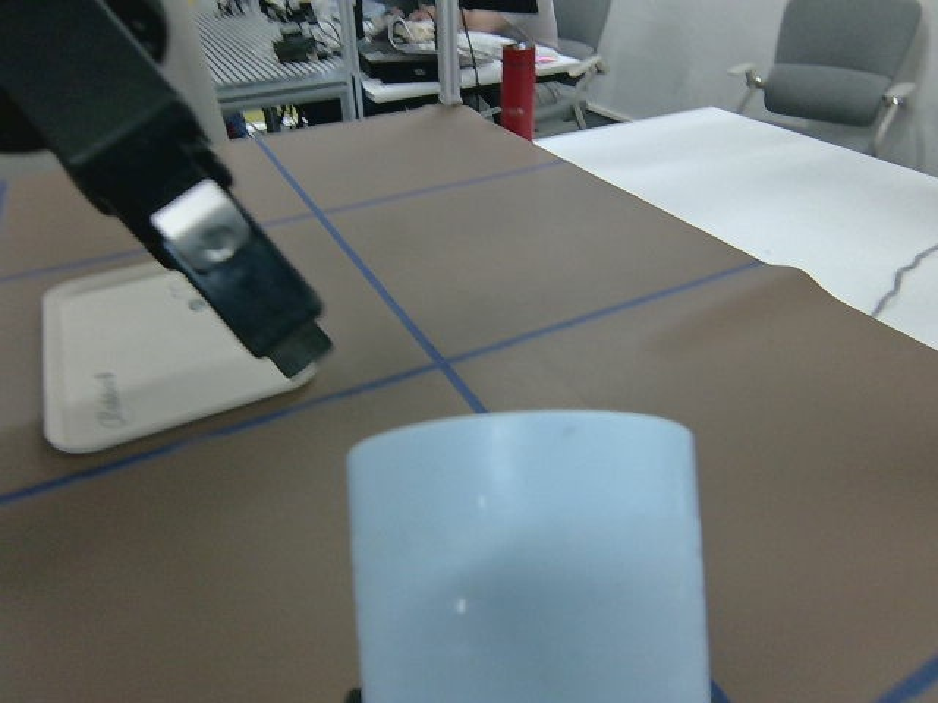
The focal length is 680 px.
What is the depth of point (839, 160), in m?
1.32
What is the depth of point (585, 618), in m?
0.10
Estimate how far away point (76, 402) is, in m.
0.58
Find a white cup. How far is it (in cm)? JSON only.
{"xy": [529, 563], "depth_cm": 10.4}
